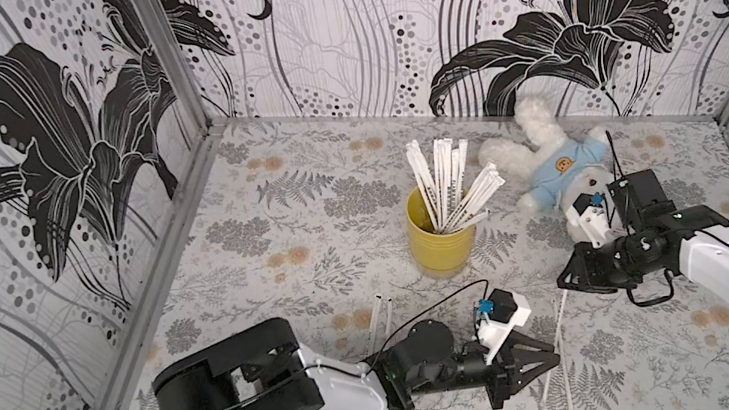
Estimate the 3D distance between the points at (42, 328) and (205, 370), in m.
0.476
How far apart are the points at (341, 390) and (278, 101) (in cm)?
82.1
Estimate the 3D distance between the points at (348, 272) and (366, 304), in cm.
7.3
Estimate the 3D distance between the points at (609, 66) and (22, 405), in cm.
116.8
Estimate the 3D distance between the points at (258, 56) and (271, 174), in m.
0.246
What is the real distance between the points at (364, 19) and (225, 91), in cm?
36.9
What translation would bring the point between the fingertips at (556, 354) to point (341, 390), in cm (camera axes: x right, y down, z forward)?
-26.0, -3.0, -19.8
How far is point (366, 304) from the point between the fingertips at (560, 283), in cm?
33.5
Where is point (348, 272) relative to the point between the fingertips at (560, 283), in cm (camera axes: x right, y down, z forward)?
-35.4, 0.7, 13.7
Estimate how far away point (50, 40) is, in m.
0.788
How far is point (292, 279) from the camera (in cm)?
98.9
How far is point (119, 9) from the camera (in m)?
0.966
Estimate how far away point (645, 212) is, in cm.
70.2
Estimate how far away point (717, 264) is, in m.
0.573
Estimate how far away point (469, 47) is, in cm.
113.7
